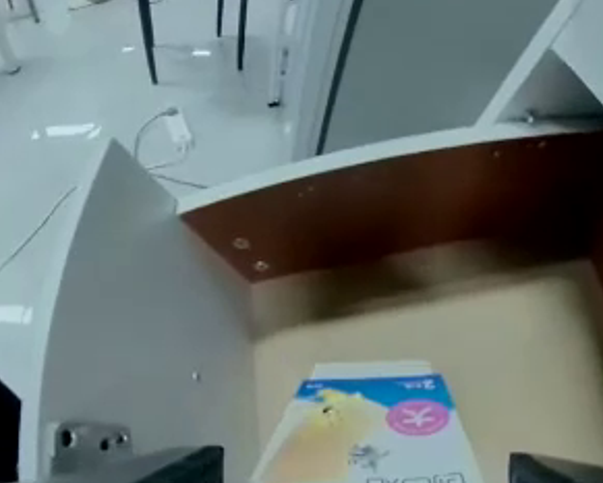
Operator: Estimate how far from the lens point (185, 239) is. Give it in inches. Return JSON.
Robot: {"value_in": 7.9}
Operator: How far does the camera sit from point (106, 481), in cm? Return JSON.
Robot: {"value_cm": 5.2}
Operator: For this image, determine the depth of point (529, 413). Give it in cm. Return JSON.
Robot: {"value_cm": 14.3}
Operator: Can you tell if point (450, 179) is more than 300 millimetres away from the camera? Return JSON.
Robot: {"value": false}
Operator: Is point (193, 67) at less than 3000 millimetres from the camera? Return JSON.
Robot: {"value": true}
